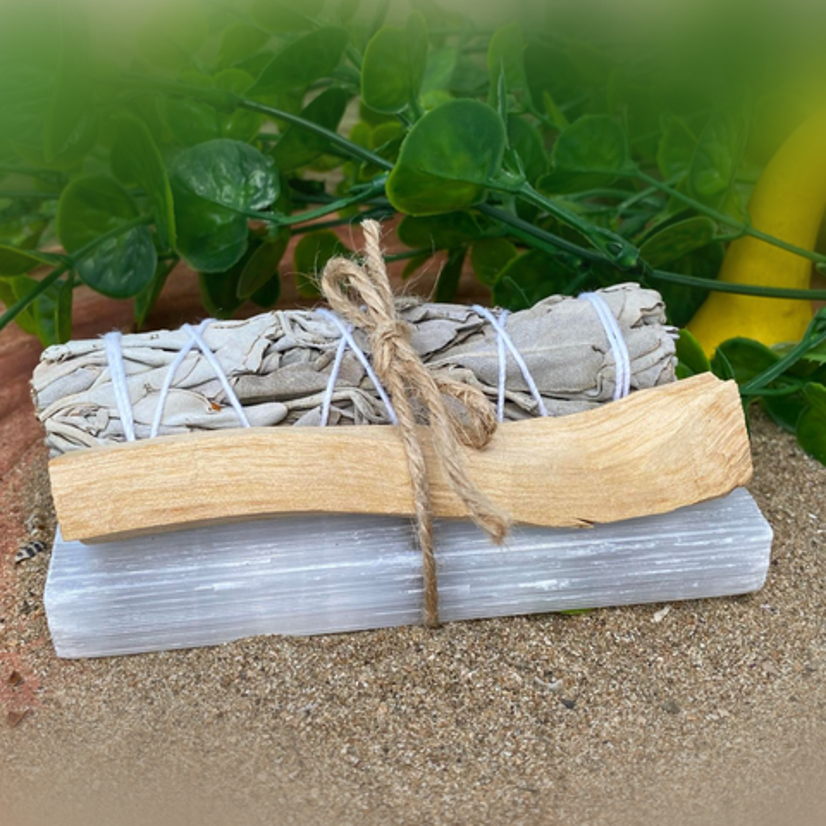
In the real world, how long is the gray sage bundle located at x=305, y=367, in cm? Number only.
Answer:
10
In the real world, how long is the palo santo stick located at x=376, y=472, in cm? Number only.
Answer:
10
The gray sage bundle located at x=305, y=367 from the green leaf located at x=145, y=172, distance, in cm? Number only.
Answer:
5
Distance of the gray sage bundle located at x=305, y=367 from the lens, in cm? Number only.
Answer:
22
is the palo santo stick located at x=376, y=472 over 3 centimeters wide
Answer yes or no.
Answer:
No.
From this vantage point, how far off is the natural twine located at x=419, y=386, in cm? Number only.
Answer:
21
